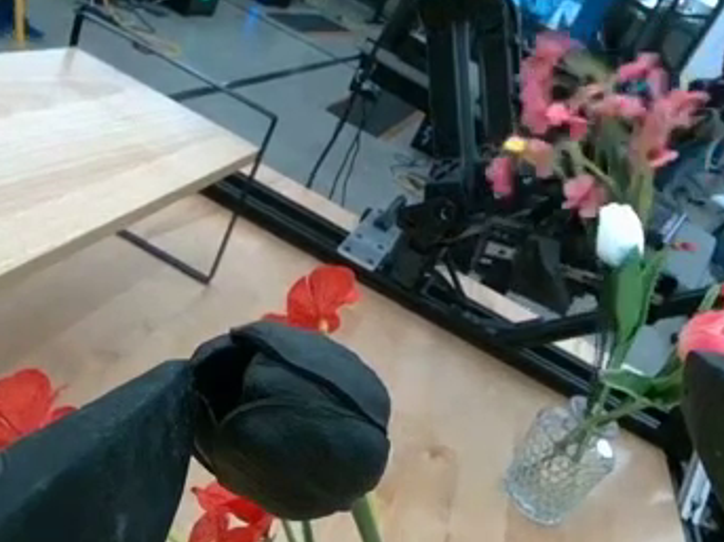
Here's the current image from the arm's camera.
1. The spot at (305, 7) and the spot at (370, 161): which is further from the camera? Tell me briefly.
I'd go with the spot at (305, 7).
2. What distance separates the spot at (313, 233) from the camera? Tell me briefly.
It's 82.0 cm away.
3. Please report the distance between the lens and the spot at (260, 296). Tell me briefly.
I'd estimate 68.2 cm.
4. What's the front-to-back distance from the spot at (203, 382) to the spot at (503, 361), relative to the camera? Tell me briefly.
The spot at (503, 361) is 67.4 cm farther back.
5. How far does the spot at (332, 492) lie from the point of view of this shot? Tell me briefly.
That's 11.2 cm.
